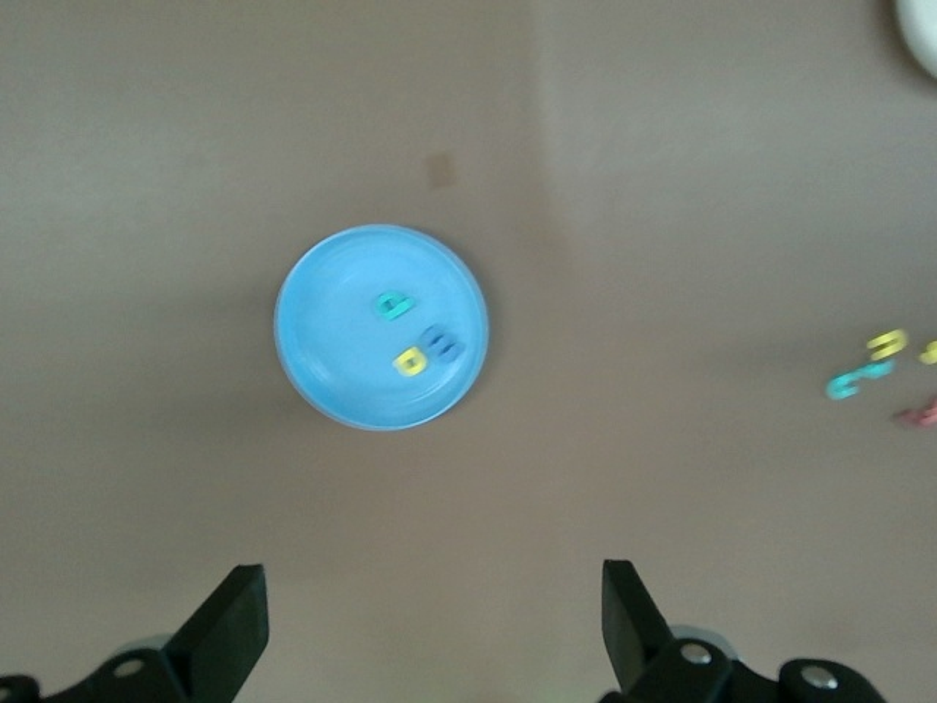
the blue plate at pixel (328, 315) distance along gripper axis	40 cm
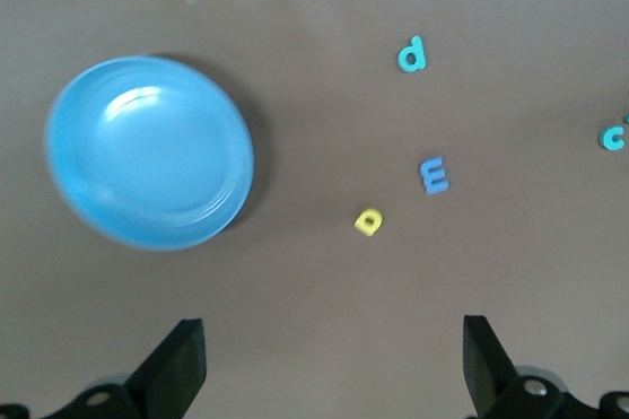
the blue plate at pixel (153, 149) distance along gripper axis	29 cm
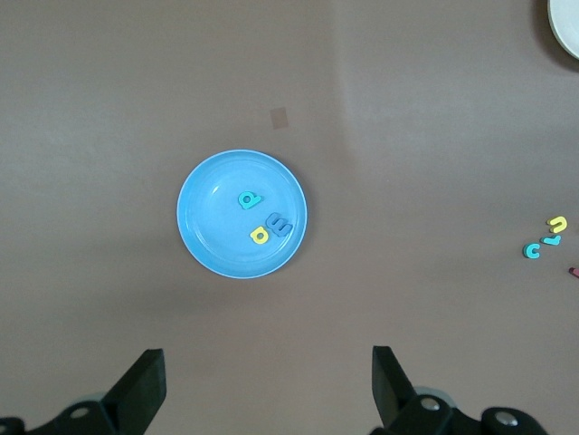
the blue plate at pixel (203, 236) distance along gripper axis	39 cm
